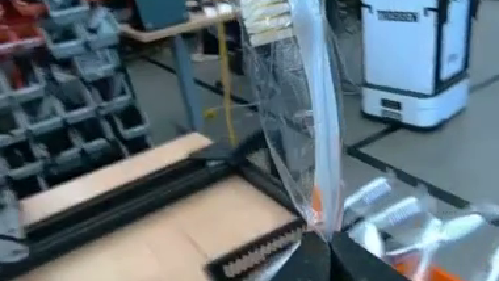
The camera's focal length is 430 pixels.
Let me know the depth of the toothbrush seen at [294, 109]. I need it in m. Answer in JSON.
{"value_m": 0.112}
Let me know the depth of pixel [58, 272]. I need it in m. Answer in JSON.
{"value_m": 0.489}
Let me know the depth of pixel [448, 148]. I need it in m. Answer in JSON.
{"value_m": 2.192}
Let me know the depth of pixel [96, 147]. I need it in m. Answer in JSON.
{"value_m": 2.130}
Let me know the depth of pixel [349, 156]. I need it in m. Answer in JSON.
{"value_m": 2.278}
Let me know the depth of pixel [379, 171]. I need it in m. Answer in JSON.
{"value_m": 2.106}
